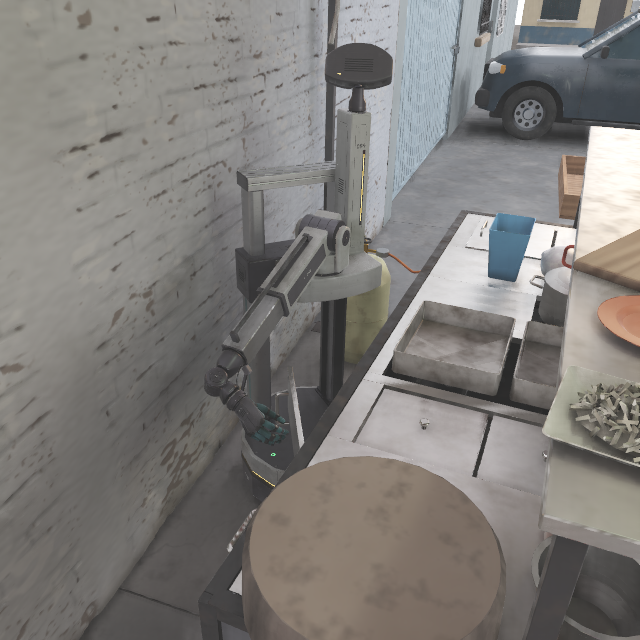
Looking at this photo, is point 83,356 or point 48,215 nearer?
point 48,215

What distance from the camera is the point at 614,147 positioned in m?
2.161

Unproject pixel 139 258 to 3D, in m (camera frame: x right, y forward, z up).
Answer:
(-0.578, 1.922, 0.197)

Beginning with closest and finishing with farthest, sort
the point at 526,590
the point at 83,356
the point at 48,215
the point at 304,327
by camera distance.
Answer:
the point at 526,590, the point at 48,215, the point at 83,356, the point at 304,327

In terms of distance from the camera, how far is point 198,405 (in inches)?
99.36

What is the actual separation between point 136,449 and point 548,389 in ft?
4.578

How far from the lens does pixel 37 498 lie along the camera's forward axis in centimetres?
166.2

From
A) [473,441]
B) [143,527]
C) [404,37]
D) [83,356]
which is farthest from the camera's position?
[404,37]

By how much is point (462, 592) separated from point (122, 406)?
4.589 ft

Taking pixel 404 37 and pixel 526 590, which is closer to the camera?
pixel 526 590

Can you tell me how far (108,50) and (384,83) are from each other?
85.1cm

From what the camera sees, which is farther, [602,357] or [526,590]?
[526,590]

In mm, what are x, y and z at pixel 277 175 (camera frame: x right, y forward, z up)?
(-149, 2110, 508)

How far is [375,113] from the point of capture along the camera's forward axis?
14.805 feet

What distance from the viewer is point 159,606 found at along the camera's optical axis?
6.858ft

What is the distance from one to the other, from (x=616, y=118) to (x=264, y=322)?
26.888ft

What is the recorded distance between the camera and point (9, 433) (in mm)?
1520

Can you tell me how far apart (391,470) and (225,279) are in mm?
1603

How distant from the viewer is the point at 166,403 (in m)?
2.254

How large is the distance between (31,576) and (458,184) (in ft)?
19.738

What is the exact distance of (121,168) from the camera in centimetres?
175.8

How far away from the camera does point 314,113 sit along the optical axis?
323.4 centimetres

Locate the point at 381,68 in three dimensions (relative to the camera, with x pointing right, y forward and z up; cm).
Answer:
(19.8, 193.0, 80.9)
